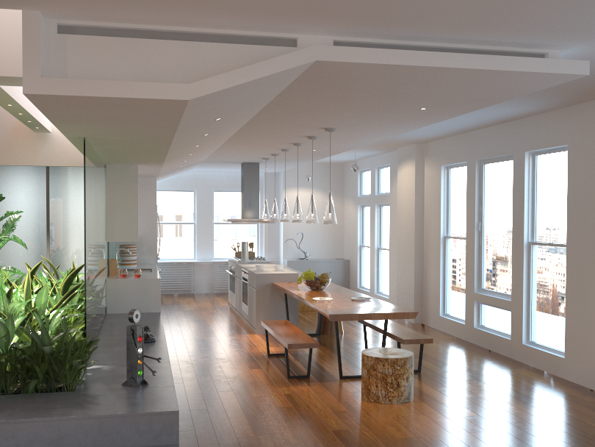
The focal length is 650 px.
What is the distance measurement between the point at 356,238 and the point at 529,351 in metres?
5.98

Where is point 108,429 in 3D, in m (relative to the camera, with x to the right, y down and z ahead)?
(-1.19, 1.30, 4.04)

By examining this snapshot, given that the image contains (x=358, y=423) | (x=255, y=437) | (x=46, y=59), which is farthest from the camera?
(x=358, y=423)

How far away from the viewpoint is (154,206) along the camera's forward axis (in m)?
10.8

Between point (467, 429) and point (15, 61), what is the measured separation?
13.9ft

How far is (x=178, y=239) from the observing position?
1352cm

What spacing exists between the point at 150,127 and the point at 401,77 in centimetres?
184

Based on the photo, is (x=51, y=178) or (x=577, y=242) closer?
(x=577, y=242)

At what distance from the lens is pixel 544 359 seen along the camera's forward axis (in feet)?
22.6

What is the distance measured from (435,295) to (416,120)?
154 inches

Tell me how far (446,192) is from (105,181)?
184 inches

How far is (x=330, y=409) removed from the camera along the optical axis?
5.46 meters

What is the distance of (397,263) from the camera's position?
1048 cm

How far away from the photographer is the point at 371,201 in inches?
475

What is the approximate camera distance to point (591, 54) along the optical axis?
4.44 metres

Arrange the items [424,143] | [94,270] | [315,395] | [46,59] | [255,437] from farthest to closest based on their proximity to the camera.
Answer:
[424,143] > [94,270] > [315,395] > [255,437] > [46,59]

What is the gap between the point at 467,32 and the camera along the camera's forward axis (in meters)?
3.90

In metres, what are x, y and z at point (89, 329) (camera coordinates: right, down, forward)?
(-1.82, 0.92, 5.64)

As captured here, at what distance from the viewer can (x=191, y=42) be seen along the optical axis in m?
3.77

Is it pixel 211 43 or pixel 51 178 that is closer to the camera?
pixel 211 43

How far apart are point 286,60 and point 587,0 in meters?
1.59

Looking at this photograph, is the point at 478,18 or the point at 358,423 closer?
the point at 478,18

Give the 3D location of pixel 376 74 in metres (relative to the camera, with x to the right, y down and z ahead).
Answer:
(0.50, -0.95, 4.20)
